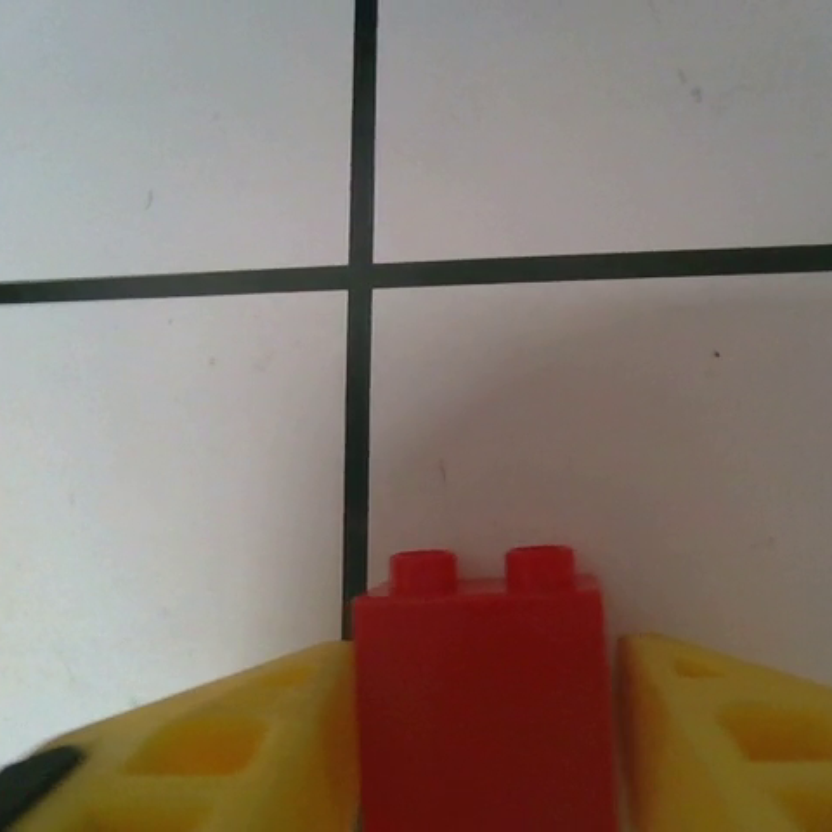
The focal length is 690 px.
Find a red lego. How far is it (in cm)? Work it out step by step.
Location: (475, 737)
Edge pixels: (358, 696), (610, 687)
Span in the image = sqrt((610 - 358)^2 + (696 - 687)^2) = 252 px
Actual span ≈ 3.1 cm
Depth = focal length * actual span / span in the image = 690 * 3.1 / 252 = 8.5 cm
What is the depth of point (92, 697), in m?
0.11
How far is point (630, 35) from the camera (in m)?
0.10
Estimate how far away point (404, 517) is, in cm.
10.2
